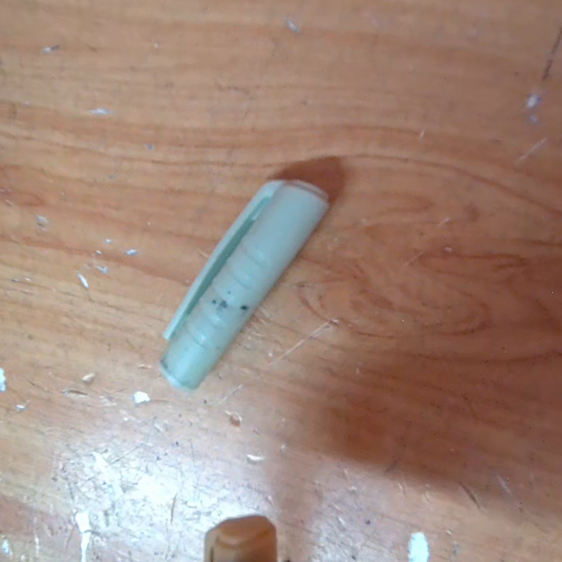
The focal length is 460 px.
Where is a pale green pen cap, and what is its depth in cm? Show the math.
Position in the image: (258, 248)
Edge pixels: (164, 374), (306, 183)
Apparent size = sqrt((306 - 164)**2 + (374 - 183)**2) = 238 px
Real size ~ 5.7 cm
Depth = focal length * real size / apparent size = 460 * 5.7 / 238 = 11.0 cm
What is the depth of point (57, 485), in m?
0.15
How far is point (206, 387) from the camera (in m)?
0.13
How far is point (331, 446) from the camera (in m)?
0.12
